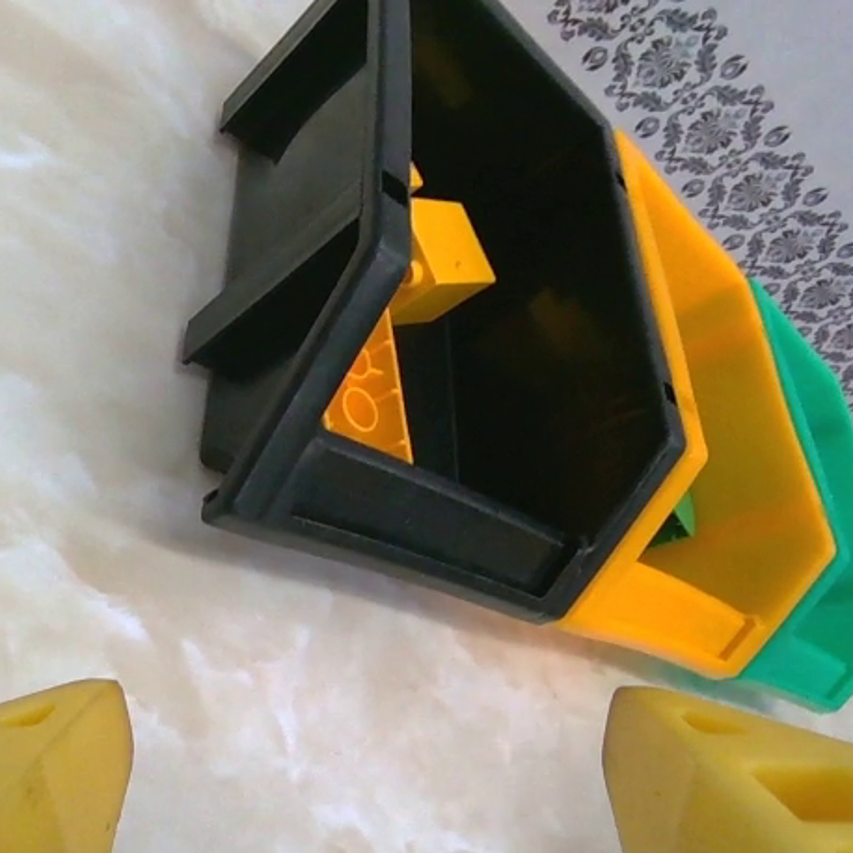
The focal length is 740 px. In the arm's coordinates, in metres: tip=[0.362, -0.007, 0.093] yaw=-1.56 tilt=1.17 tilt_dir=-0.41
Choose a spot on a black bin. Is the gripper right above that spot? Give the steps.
Black bin: pixel (524, 373)
Going straight down, the gripper lands at: (84, 777)
Error right in the image ~ 0.110 m
Error up in the image ~ 0.136 m
Image right, in the arm's axes = (cos(yaw), sin(yaw)) = (cos(-1.56), sin(-1.56)) = (0.011, -1.000)
Image up, in the arm's axes = (-sin(yaw), cos(yaw)) = (1.000, 0.011)
Move = error right * image right + error up * image up = 0.110 * (0.011, -1.000) + 0.136 * (1.000, 0.011) = (0.137, -0.109) m
Target = tip + move = (0.362, -0.007) + (0.137, -0.109) = (0.499, -0.116) m
Distance to move = sqrt(0.137**2 + (-0.109)**2) = 0.175 m
Lined up (within 0.02 m)? 0.175 >= 0.02, so no
